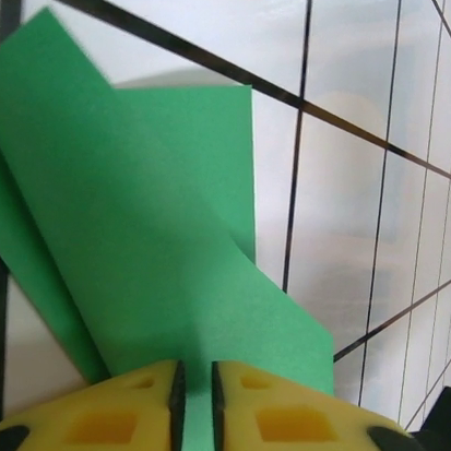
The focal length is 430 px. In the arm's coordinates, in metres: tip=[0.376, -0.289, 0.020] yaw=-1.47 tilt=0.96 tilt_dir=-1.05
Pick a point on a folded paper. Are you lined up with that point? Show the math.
Folded paper: pixel (118, 232)
Where the gripper would land if lowered vertically: (197, 379)
Error right in the image ≈ -0.022 m
Error up in the image ≈ 0.035 m
Image right, in the arm's axes = (cos(yaw), sin(yaw)) = (cos(-1.47), sin(-1.47)) = (0.101, -0.995)
Image up, in the arm's axes = (-sin(yaw), cos(yaw)) = (0.995, 0.101)
Move = error right × image right + error up × image up = -0.022 × (0.101, -0.995) + 0.035 × (0.995, 0.101) = (0.033, 0.025) m
Target = tip + move = (0.376, -0.289) + (0.033, 0.025) = (0.409, -0.264) m
Distance to move = √(0.033² + 0.025²) = 0.041 m
Lined up (within 0.02 m)? 0.041 ≥ 0.02, so no
